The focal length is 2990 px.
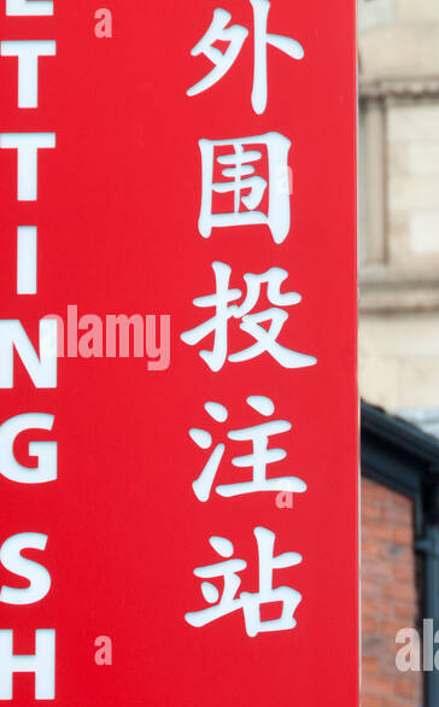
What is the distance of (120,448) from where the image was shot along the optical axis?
18.2ft

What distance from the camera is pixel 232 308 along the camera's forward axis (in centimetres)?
562

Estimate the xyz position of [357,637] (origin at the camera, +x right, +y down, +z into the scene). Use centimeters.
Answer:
(25, 52, 548)

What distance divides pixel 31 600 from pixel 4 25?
1133 millimetres

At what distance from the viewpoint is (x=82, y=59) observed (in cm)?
577

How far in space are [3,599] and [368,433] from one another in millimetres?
12523

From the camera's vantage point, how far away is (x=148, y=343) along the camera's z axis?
5594mm

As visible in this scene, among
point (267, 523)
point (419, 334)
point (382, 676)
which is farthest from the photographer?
point (419, 334)

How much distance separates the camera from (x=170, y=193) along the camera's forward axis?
5701mm

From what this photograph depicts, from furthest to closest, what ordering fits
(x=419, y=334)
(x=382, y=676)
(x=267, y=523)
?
1. (x=419, y=334)
2. (x=382, y=676)
3. (x=267, y=523)

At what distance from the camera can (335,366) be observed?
562 cm

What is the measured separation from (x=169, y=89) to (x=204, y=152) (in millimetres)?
143

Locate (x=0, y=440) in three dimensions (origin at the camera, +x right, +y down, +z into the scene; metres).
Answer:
(-0.41, 0.16, 5.54)

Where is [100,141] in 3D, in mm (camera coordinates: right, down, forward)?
(-227, -405, 5720)

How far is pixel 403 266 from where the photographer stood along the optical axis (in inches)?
1235

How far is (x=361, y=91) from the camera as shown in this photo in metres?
31.7

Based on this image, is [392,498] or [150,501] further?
[392,498]

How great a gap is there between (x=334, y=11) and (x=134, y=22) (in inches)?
15.4

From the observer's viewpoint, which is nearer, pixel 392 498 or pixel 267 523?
pixel 267 523

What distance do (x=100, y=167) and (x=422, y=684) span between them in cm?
1211

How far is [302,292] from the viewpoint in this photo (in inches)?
222

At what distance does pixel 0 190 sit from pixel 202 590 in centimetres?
87
